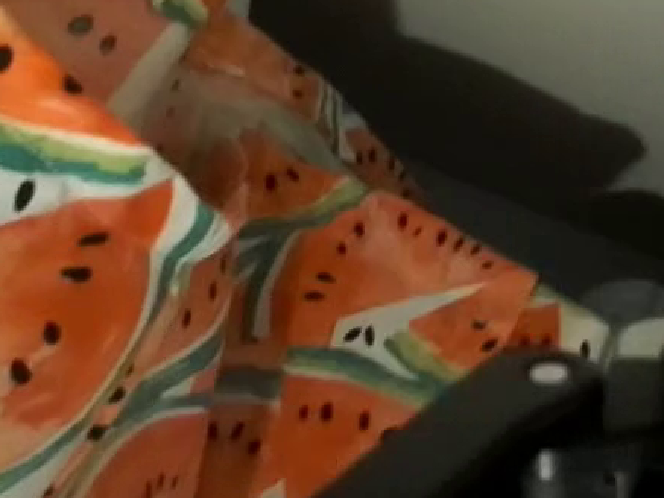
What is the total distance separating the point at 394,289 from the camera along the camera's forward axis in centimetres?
41.5

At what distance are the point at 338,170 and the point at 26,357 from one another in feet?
0.67

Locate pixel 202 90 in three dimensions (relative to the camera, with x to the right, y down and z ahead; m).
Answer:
(-0.043, -0.055, 0.402)

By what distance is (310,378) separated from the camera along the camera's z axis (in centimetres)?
41.5

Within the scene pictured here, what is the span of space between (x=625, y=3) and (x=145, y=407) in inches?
8.46

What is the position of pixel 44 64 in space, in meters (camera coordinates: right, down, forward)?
(-0.058, -0.039, 0.249)

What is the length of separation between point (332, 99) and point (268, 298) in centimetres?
8.2

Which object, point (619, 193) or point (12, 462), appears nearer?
point (12, 462)

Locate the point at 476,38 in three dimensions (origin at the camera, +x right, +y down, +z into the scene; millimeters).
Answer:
(63, -93, 488)

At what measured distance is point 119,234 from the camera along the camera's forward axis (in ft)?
0.86

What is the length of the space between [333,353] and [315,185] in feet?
0.21

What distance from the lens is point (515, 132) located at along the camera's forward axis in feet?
1.91

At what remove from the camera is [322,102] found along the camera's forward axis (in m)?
0.44

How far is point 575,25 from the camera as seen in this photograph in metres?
0.43

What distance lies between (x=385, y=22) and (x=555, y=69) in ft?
0.28

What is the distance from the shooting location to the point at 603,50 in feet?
1.44

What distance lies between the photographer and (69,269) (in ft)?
0.84

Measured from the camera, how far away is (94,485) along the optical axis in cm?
29.6

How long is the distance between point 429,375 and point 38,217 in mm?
189
